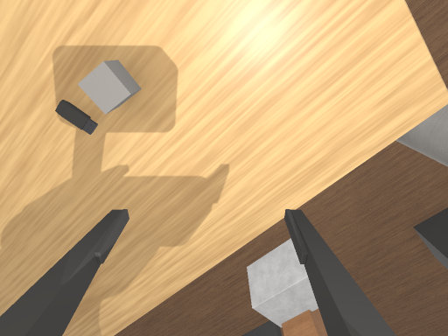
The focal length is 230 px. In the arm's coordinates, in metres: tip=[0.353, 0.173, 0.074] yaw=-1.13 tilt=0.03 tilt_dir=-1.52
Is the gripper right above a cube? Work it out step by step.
Cube: at (109, 86)
Going straight down, the gripper lands at: (212, 129)
Gap right in the picture ≈ -0.083 m
Gap up in the picture ≈ 0.047 m
Picture right, in the arm's axes = (cos(yaw), sin(yaw)) = (cos(-1.13), sin(-1.13)) = (0.427, -0.904)
Picture up, in the arm's axes = (-sin(yaw), cos(yaw)) = (0.904, 0.427)
Move = gap right × picture right + gap up × picture up = -0.083 × (0.427, -0.904) + 0.047 × (0.904, 0.427) = (0.007, 0.095) m
Goal = tip + move = (0.353, 0.173) + (0.007, 0.095) = (0.360, 0.268) m
Length of the move = √(0.007² + 0.095²) = 0.095 m
Lined up (within 0.02 m)? 0.095 ≥ 0.02, so no
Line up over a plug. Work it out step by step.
Plug: at (76, 116)
Going straight down, the gripper lands at: (212, 129)
Gap right in the picture ≈ -0.131 m
Gap up in the picture ≈ 0.017 m
Picture right, in the arm's axes = (cos(yaw), sin(yaw)) = (cos(-1.13), sin(-1.13)) = (0.427, -0.904)
Picture up, in the arm's axes = (-sin(yaw), cos(yaw)) = (0.904, 0.427)
Move = gap right × picture right + gap up × picture up = -0.131 × (0.427, -0.904) + 0.017 × (0.904, 0.427) = (-0.041, 0.126) m
Goal = tip + move = (0.353, 0.173) + (-0.041, 0.126) = (0.312, 0.299) m
Length of the move = √((-0.041)² + 0.126²) = 0.133 m
Lined up before the move (within 0.02 m)? 0.133 ≥ 0.02, so no
